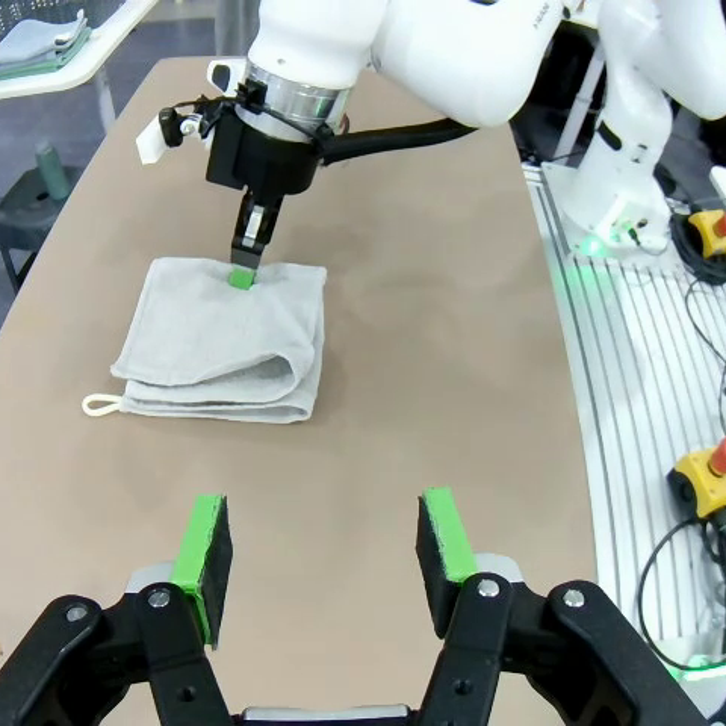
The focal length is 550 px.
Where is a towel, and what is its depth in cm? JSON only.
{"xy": [215, 348], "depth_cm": 51.5}
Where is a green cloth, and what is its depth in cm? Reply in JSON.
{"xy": [47, 67], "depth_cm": 84.0}
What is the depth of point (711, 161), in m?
2.45
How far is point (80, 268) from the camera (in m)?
0.57
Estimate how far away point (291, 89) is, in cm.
36.1
